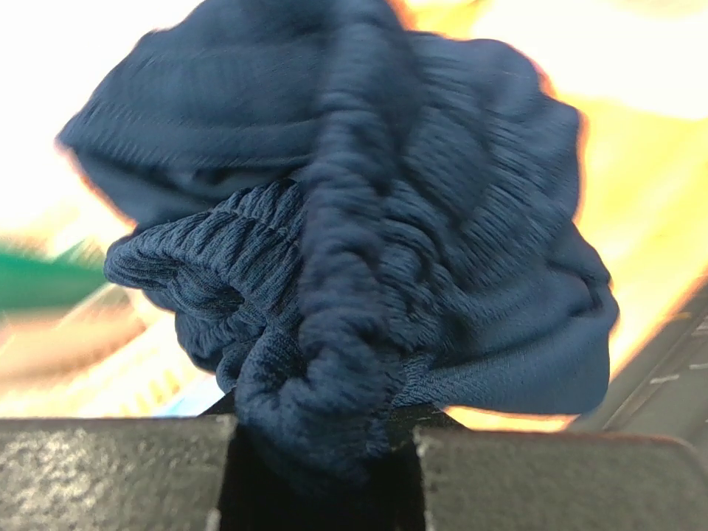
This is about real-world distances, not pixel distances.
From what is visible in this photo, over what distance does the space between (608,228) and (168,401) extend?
1.813 ft

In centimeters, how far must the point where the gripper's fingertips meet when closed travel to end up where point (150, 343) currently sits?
47.5

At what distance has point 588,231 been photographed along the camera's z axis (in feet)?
1.919

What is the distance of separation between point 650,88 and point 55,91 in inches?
30.11

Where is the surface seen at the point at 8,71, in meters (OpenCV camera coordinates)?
(-0.421, -0.236, 0.558)

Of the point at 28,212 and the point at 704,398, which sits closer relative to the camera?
the point at 704,398

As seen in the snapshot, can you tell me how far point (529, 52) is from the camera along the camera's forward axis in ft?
2.164

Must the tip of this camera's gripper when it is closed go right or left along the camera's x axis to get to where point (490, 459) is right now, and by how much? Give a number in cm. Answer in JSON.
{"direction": "right", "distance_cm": 1.7}

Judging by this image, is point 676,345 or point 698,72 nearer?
point 676,345

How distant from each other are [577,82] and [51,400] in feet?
2.490

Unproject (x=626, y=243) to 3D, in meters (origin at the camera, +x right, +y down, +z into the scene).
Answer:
(0.319, -0.026, 0.574)

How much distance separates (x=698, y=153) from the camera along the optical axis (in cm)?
59.3

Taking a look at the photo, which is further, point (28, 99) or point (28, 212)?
point (28, 212)

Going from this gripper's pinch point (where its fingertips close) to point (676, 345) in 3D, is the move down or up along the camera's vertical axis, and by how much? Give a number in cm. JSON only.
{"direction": "down", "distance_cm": 6.8}

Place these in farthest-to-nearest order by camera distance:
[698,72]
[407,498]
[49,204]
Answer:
[49,204] > [698,72] > [407,498]

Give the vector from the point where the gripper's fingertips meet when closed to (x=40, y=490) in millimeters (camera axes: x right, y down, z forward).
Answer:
(-13, -6, -119)

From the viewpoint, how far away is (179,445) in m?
0.032

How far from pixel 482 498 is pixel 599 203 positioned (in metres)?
0.637

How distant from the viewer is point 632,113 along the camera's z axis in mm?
617

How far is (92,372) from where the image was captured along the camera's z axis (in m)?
0.555

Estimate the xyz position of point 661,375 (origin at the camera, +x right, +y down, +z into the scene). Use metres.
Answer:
(0.334, 0.120, 0.531)

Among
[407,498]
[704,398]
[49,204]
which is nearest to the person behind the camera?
[407,498]

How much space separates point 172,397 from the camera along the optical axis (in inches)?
20.89

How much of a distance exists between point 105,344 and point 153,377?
0.072m

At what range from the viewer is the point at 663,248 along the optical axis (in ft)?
1.861

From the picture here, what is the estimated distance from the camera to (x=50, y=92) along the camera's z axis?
599mm

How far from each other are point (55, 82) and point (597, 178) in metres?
0.695
